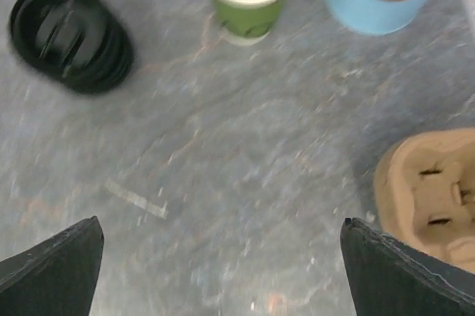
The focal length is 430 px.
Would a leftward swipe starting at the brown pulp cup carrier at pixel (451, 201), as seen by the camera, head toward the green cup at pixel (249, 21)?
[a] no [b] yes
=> [b] yes
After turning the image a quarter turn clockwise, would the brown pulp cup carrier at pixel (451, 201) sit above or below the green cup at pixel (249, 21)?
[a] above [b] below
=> [b] below
